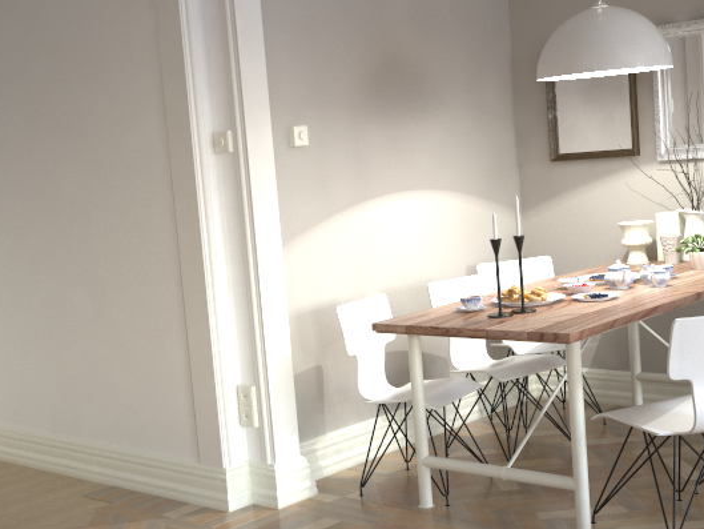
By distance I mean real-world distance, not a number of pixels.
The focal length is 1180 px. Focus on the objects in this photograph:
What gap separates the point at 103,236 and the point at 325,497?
1.49 meters

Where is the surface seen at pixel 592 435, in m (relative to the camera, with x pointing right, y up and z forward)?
(1.11, -0.79, 5.56)

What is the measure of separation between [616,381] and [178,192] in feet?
8.57

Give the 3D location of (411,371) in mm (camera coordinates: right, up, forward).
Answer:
(228, -412, 4585)

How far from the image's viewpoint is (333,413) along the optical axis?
5.27 meters

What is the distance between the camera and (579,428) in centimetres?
414

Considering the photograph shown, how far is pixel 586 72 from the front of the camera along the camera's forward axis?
4.66 m

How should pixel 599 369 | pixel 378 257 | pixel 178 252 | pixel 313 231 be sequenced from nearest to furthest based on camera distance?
pixel 178 252, pixel 313 231, pixel 378 257, pixel 599 369

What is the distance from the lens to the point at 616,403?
611cm

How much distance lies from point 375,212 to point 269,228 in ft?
2.84

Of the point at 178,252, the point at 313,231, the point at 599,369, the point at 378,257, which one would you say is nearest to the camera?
the point at 178,252

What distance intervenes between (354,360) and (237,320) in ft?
2.53

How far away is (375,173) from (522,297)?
4.06ft

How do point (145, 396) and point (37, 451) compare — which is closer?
point (145, 396)

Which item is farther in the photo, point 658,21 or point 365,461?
point 658,21

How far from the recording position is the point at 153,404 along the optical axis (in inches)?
198

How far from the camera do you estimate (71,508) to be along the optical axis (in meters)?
4.95

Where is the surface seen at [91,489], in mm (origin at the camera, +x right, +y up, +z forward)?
(-1174, -1014, 5219)

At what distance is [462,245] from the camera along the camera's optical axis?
599 cm

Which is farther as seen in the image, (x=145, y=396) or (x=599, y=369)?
(x=599, y=369)

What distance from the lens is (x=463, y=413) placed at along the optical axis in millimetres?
5932

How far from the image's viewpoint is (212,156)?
15.5 ft

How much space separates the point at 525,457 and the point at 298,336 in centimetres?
113
